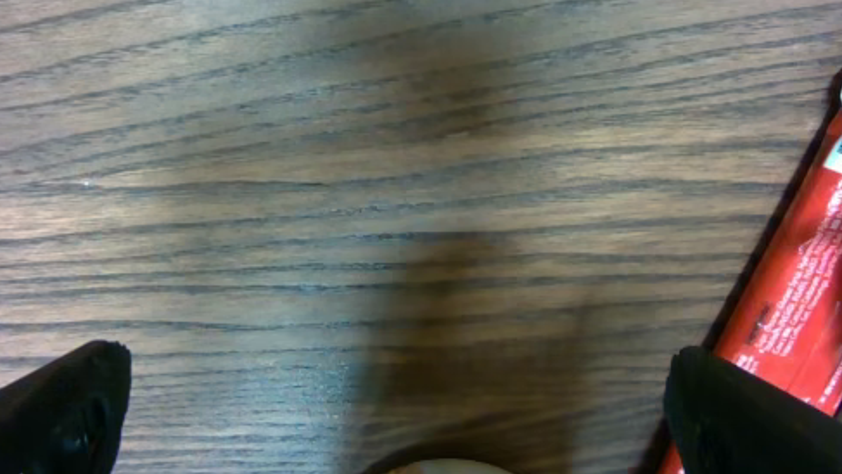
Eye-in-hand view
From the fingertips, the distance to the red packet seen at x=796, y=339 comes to 94 millimeters.
